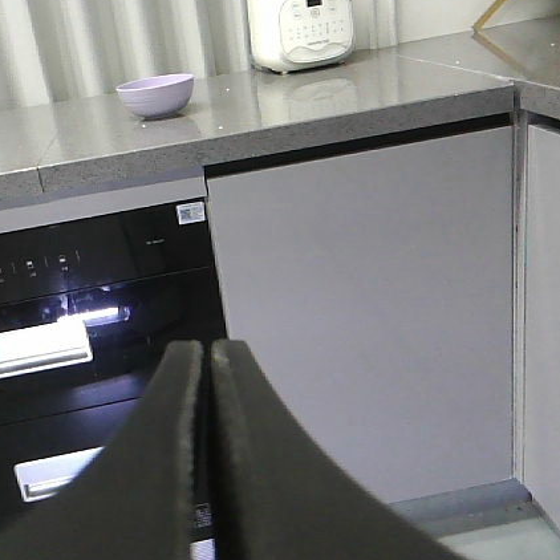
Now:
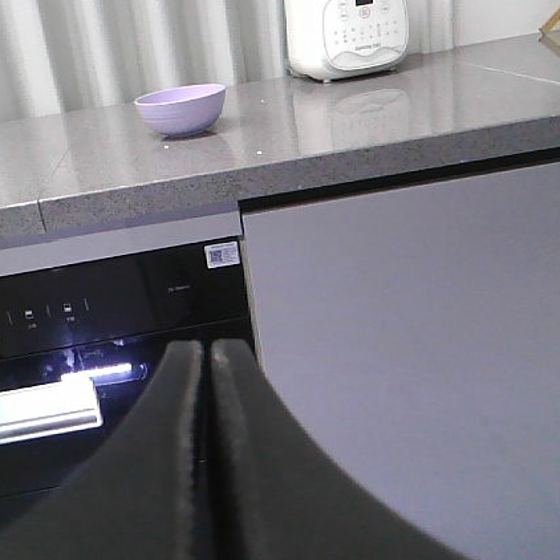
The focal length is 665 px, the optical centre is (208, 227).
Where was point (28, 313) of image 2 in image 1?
[29, 264]
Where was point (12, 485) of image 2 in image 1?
[15, 414]
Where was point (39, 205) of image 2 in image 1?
[38, 170]
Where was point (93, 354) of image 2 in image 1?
[84, 299]
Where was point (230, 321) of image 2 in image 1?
[198, 270]
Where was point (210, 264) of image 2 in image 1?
[181, 221]
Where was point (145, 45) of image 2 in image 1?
[125, 43]
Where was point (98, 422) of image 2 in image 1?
[89, 358]
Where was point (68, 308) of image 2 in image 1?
[63, 259]
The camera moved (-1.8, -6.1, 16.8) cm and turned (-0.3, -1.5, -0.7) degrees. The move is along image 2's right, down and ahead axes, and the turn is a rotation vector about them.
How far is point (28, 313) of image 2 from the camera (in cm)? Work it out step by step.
Match in image 1: (29, 264)
Lens distortion: small
Corrected for the turn = (29, 264) rotated by (0.3, 1.5, 0.7) degrees = (47, 258)
Parallax in y = 258 - 313 = -55 px
Pixels from centre = 258 - 227 = 31 px
Depth = (focal length * move down - pixels from centre * move ahead) / parallax = (665 * (-6.1) - 31 * 16.8) / (-55) = (-4056.5 - 520.8) / (-55) = -4577.3 / (-55) = 83.2 cm
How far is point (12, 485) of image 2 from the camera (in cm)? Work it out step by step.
Match in image 1: (15, 414)
Lens distortion: small
Corrected for the turn = (15, 414) rotated by (0.3, 1.5, 0.7) degrees = (32, 407)
Parallax in y = 407 - 485 = -78 px
Pixels from centre = 407 - 227 = 180 px
Depth = (focal length * move down - pixels from centre * move ahead) / parallax = (665 * (-6.1) - 180 * 16.8) / (-78) = (-4056.5 - 3024) / (-78) = -7080.5 / (-78) = 90.8 cm
